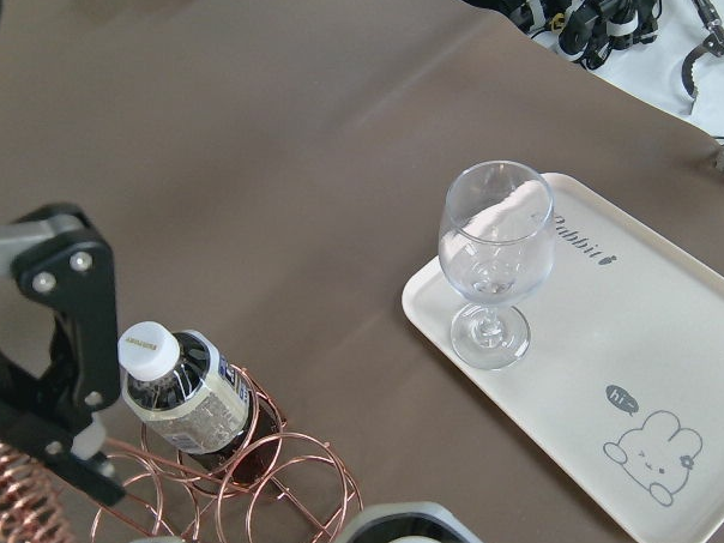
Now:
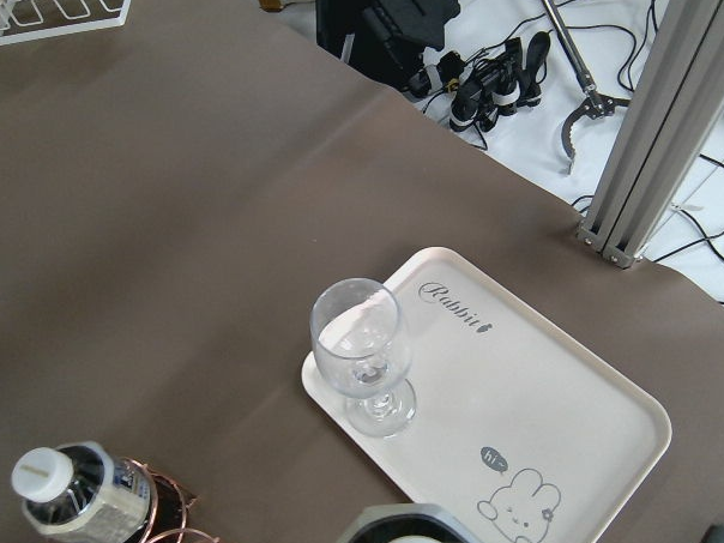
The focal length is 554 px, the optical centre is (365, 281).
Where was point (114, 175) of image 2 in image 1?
[201, 101]
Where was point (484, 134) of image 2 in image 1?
[592, 72]
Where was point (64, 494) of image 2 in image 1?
[169, 375]
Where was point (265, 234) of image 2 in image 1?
[359, 159]
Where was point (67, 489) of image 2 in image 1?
[173, 371]
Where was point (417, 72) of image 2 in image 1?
[519, 6]
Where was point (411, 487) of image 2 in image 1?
[527, 422]
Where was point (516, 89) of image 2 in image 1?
[634, 18]
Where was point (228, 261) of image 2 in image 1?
[320, 186]
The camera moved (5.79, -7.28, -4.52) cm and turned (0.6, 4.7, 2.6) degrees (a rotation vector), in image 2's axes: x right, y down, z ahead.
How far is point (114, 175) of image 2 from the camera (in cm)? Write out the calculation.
In image 1: (201, 101)
Lens distortion: small
Corrected for the turn = (201, 101) rotated by (-0.6, -4.7, -2.6) degrees = (143, 111)
Disparity in y = 111 - 175 = -64 px
Pixels from centre = 111 - 281 = -170 px
Depth = (focal length × move down - pixels from centre × move ahead) / disparity = (554 × (-7.28) - (-170) × (-4.52)) / (-64) = (-4033.12 - 768.4) / (-64) = -4801.52 / (-64) = 75.0 cm
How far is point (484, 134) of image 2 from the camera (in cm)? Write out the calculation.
In image 1: (592, 72)
Lens distortion: small
Corrected for the turn = (592, 72) rotated by (-0.6, -4.7, -2.6) degrees = (531, 76)
Disparity in y = 76 - 134 = -58 px
Pixels from centre = 76 - 281 = -205 px
Depth = (focal length × move down - pixels from centre × move ahead) / disparity = (554 × (-7.28) - (-205) × (-4.52)) / (-58) = (-4033.12 - 926.6) / (-58) = -4959.72 / (-58) = 85.5 cm
